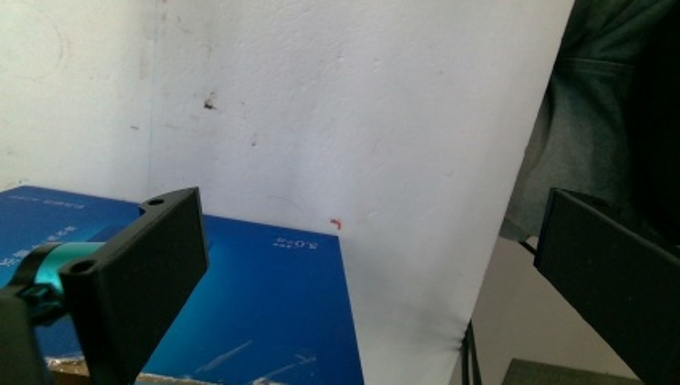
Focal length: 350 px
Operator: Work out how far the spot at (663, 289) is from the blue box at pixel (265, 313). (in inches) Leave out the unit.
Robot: 6.1
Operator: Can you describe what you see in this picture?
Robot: A glossy blue box with pale printing lies on a scuffed white surface, with two black gripper fingers in front and dark grey-green fabric at the upper right.
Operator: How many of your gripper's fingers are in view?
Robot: Two fingers
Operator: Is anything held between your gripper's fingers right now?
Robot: No, the fingers are wide apart with nothing held between them.
